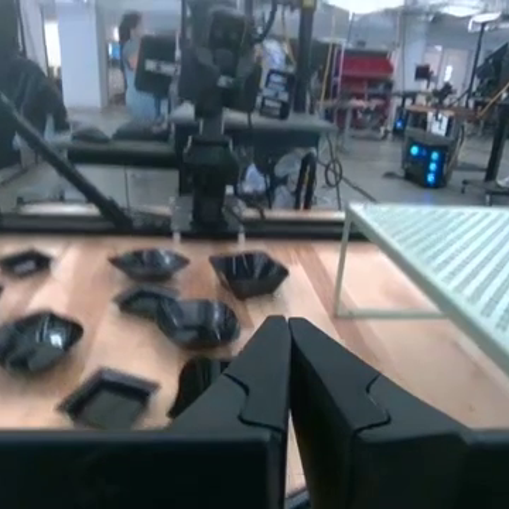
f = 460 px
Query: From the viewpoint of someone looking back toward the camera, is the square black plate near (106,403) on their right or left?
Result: right
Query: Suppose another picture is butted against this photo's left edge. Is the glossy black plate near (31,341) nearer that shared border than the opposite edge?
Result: yes
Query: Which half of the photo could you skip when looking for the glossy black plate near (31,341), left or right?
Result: right
